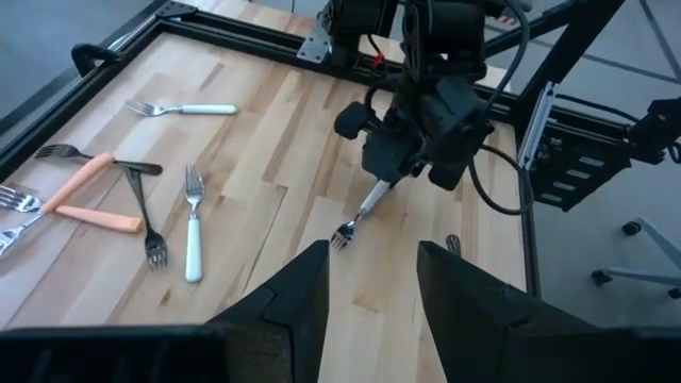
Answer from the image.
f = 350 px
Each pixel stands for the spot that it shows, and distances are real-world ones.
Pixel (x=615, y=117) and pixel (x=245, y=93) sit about 29.6 inches from each other.
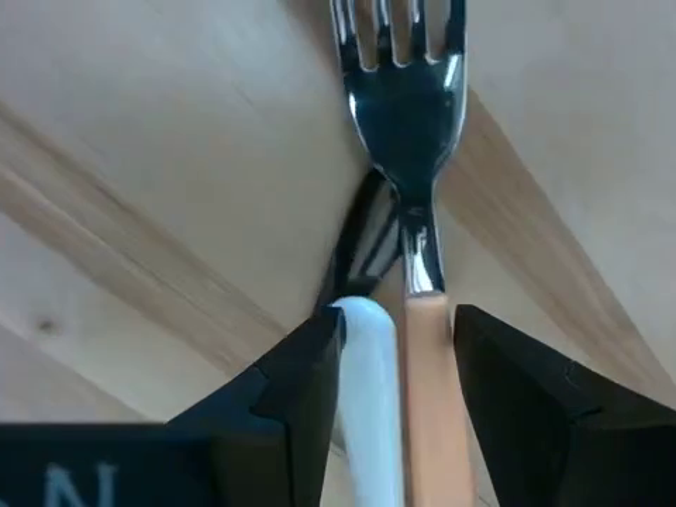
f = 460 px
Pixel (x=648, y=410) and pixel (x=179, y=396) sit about 4.8 inches from each other.
